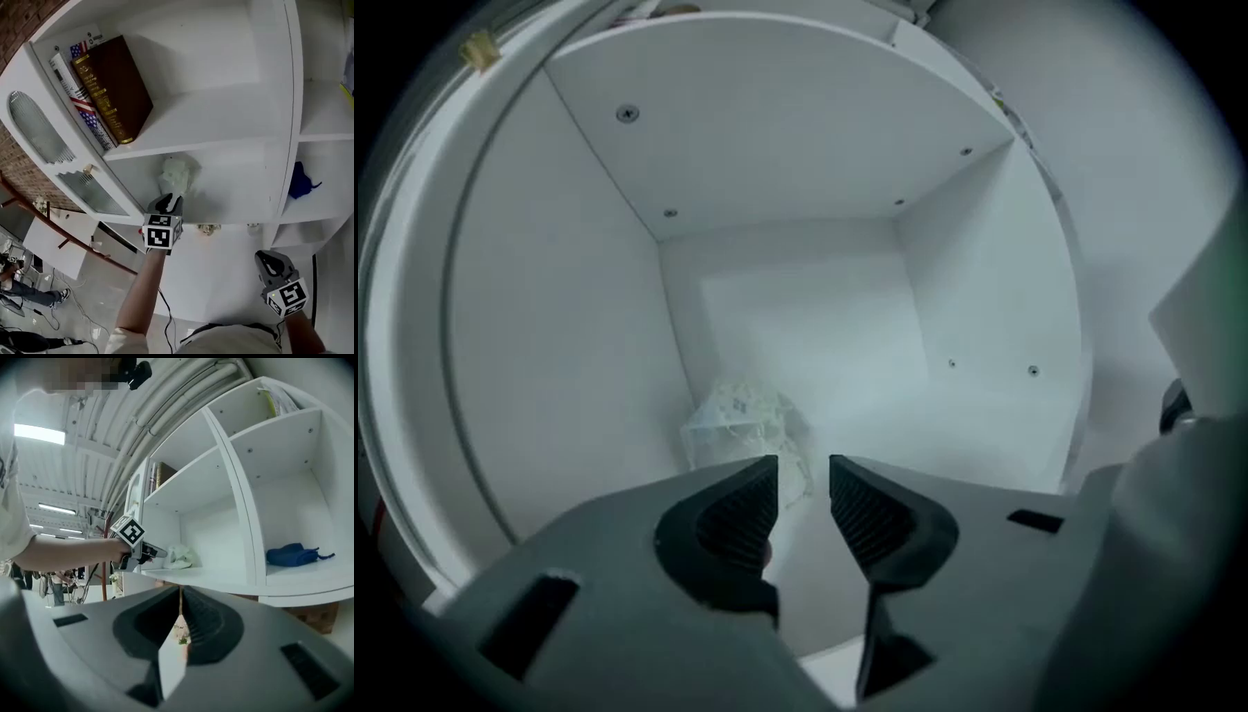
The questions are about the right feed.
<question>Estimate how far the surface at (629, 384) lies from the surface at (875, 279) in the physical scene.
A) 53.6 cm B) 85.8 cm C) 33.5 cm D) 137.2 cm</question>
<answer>C</answer>
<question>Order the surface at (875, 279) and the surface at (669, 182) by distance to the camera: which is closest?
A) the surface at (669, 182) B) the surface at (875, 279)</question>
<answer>A</answer>
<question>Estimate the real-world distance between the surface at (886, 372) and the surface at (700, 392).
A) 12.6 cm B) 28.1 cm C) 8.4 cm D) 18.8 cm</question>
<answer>B</answer>
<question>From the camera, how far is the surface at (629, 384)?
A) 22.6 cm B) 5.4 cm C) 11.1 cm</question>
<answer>C</answer>
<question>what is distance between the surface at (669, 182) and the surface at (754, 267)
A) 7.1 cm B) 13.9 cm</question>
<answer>B</answer>
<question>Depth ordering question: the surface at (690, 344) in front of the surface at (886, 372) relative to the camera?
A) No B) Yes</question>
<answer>B</answer>
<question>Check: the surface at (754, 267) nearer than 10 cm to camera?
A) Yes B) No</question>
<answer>B</answer>
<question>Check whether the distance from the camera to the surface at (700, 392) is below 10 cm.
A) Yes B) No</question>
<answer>B</answer>
